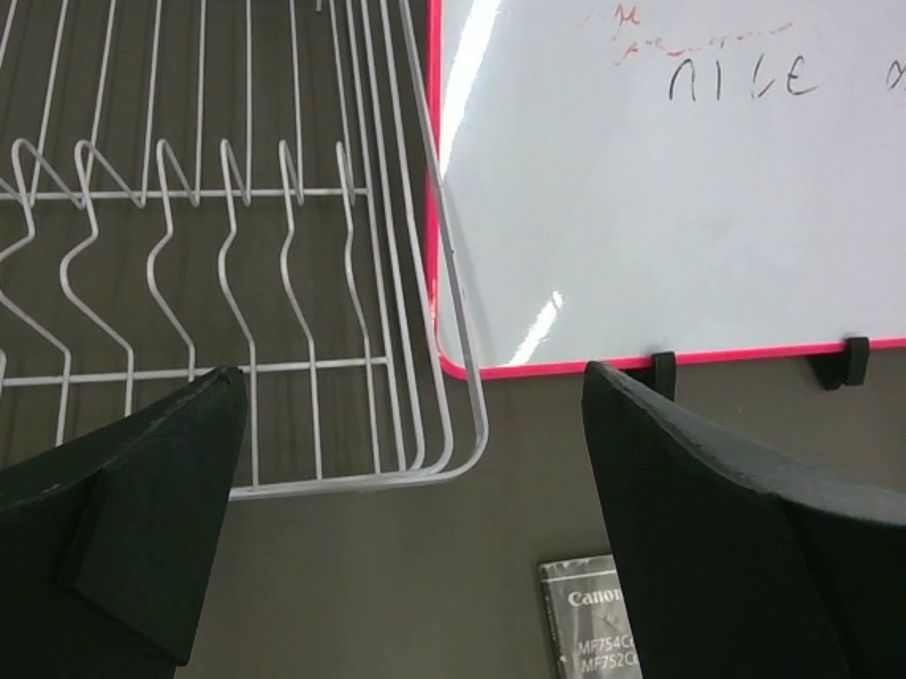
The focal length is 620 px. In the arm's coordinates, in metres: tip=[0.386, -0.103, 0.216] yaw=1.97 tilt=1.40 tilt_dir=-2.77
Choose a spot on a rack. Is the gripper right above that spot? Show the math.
Rack: at (148, 212)
Going straight down, the gripper lands at: (343, 524)
Offset right in the image ≈ -0.129 m
Offset up in the image ≈ 0.173 m
Image right, in the arm's axes = (cos(yaw), sin(yaw)) = (cos(1.97), sin(1.97)) = (-0.389, 0.921)
Image up, in the arm's axes = (-sin(yaw), cos(yaw)) = (-0.921, -0.389)
Move = offset right × image right + offset up × image up = -0.129 × (-0.389, 0.921) + 0.173 × (-0.921, -0.389) = (-0.109, -0.186) m
Goal = tip + move = (0.386, -0.103) + (-0.109, -0.186) = (0.277, -0.289) m
Length of the move = √((-0.109)² + (-0.186)²) = 0.216 m
Lined up (within 0.02 m)? 0.216 ≥ 0.02, so no
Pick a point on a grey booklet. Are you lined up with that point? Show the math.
Grey booklet: at (594, 646)
Going straight down, the gripper lands at: (343, 524)
Offset right in the image ≈ 0.126 m
Offset up in the image ≈ -0.053 m
Image right, in the arm's axes = (cos(yaw), sin(yaw)) = (cos(1.97), sin(1.97)) = (-0.389, 0.921)
Image up, in the arm's axes = (-sin(yaw), cos(yaw)) = (-0.921, -0.389)
Move = offset right × image right + offset up × image up = 0.126 × (-0.389, 0.921) + (-0.053) × (-0.921, -0.389) = (0.000, 0.137) m
Goal = tip + move = (0.386, -0.103) + (0.000, 0.137) = (0.386, 0.034) m
Length of the move = √(0.000² + 0.137²) = 0.137 m
Lined up (within 0.02 m)? 0.137 ≥ 0.02, so no
